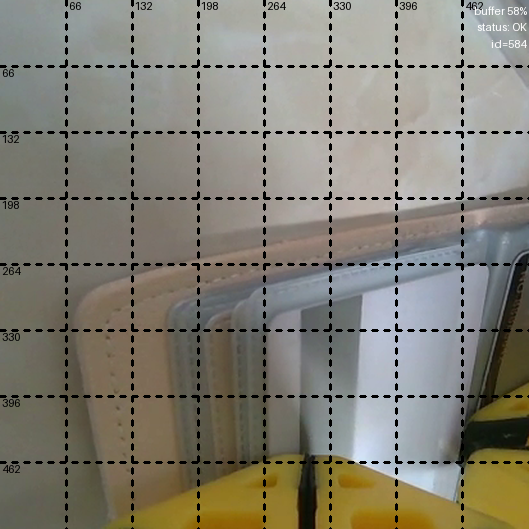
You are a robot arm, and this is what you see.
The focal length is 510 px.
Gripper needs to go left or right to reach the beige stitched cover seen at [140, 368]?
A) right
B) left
B) left
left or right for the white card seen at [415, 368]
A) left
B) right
B) right
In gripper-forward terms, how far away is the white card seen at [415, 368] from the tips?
1.9 centimetres
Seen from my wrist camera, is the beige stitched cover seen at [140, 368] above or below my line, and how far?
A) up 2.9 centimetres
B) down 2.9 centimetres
A) up 2.9 centimetres
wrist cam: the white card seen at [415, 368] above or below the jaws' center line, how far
up 1.2 centimetres
